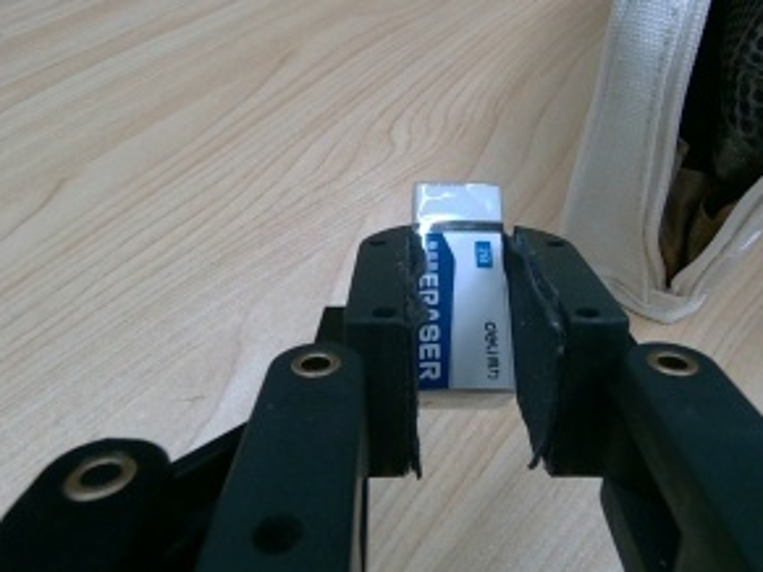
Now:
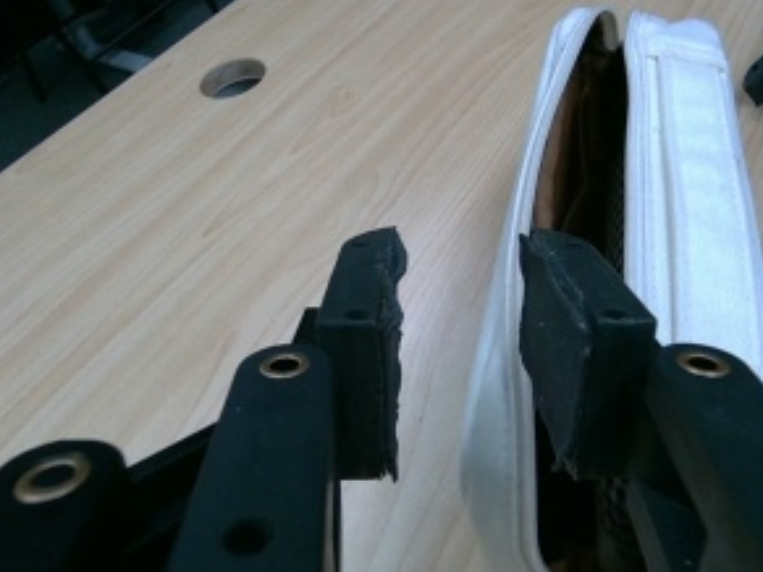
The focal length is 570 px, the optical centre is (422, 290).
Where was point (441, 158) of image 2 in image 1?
out of view
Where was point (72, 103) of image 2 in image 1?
out of view
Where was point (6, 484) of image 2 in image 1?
on the gripper
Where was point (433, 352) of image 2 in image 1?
[503, 99]
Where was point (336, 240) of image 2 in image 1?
[410, 2]
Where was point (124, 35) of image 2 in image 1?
out of view
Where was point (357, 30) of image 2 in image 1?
out of view
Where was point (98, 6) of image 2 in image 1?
out of view
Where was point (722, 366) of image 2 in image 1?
on the gripper
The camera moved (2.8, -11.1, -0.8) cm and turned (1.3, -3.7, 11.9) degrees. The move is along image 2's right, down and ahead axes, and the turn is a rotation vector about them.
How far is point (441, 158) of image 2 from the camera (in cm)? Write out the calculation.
Same point in image 1: out of view, so can't triangulate
Depth ≈ 32.6 cm
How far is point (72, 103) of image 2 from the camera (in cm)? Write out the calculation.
Same point in image 1: out of view, so can't triangulate
Depth ≈ 156.8 cm
